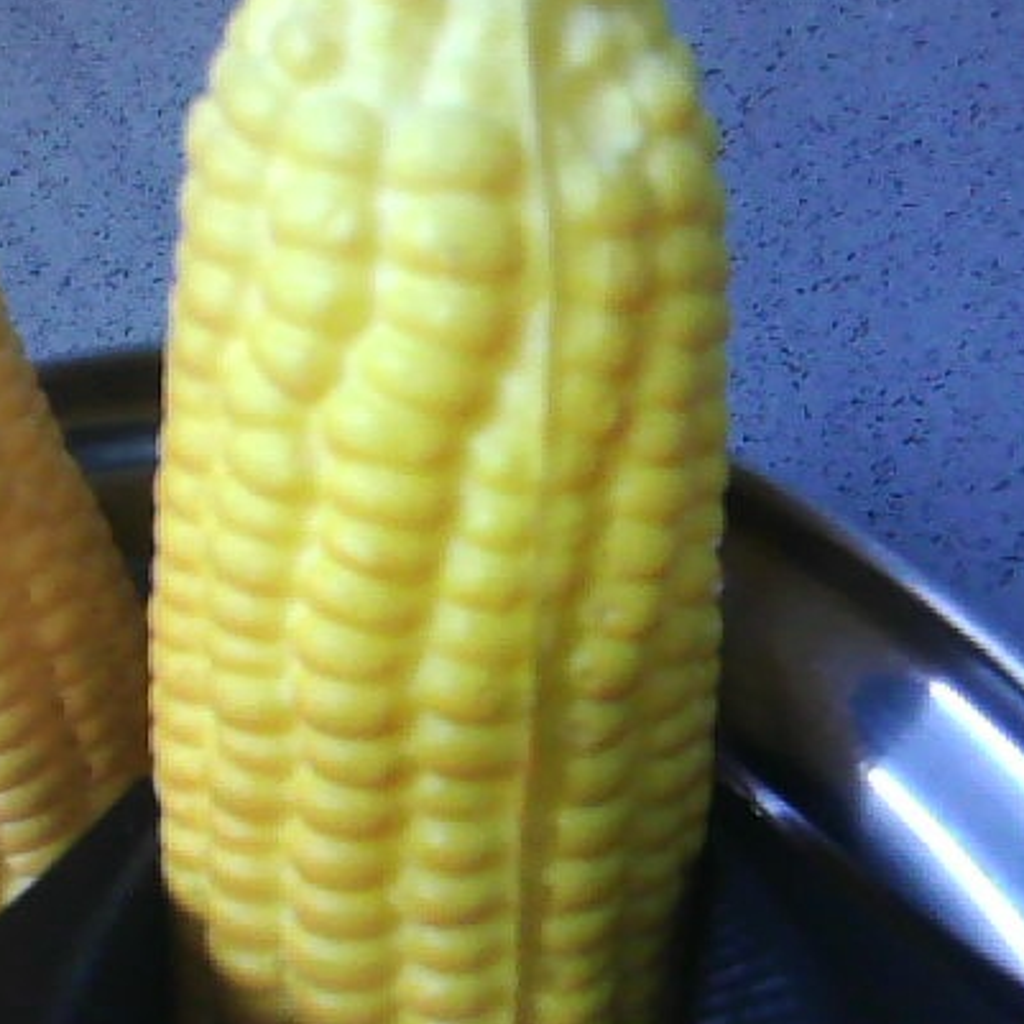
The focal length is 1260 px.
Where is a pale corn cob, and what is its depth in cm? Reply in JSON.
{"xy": [443, 489], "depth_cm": 8.1}
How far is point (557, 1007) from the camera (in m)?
0.10
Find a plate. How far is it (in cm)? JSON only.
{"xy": [925, 941], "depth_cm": 9.3}
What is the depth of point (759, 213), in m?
0.33
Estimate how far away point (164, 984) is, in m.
0.10
